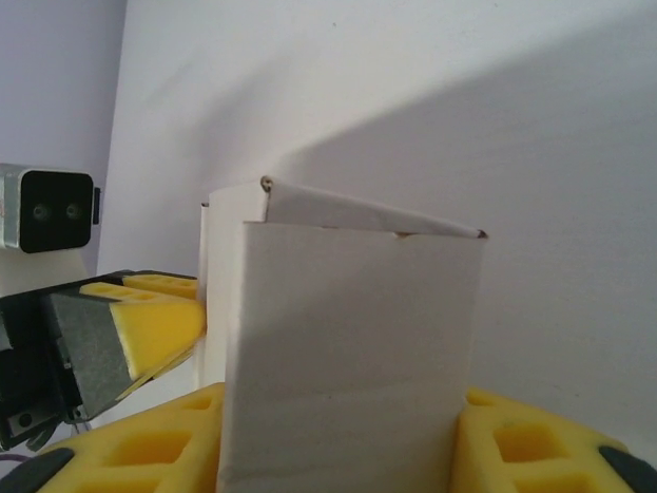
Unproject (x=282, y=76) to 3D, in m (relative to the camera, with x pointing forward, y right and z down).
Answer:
(0.239, -0.027, -0.099)

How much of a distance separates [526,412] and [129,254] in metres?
0.510

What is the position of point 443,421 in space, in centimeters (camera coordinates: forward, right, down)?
(7.2, 2.0, 3.1)

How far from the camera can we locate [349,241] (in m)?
0.065

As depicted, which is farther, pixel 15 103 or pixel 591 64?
pixel 15 103

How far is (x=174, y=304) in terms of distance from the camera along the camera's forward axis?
17.6 cm

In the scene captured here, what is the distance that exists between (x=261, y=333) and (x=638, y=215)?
9.4 cm

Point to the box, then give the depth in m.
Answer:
[347, 340], 0.066 m

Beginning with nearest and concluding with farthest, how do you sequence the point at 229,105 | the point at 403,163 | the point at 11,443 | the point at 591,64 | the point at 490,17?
the point at 591,64
the point at 490,17
the point at 403,163
the point at 11,443
the point at 229,105

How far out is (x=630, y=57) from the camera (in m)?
0.102

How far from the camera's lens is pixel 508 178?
12.5 cm

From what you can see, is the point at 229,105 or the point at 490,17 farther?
the point at 229,105

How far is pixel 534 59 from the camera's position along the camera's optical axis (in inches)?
4.77

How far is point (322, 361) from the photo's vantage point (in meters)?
0.065

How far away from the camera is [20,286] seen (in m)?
0.192

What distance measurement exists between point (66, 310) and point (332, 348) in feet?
0.520

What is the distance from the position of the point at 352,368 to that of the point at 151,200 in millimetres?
425

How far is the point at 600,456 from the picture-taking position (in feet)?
0.203
